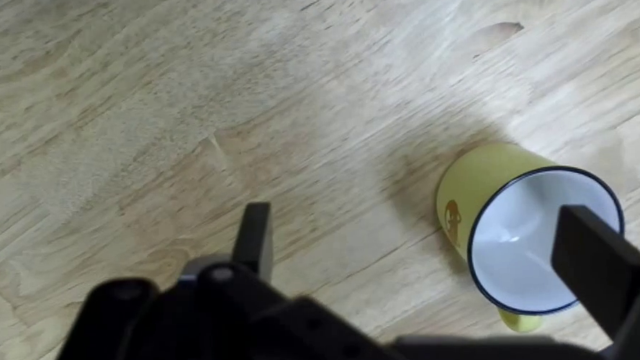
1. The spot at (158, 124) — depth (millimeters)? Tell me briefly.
361 mm, roughly.
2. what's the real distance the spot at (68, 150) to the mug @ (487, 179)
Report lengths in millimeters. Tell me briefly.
approx 278 mm
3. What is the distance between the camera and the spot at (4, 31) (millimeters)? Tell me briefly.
Roughly 335 mm.
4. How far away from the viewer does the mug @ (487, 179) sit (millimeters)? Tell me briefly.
Looks like 322 mm.
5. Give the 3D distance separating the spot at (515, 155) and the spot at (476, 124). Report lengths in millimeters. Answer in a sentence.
I get 50 mm.
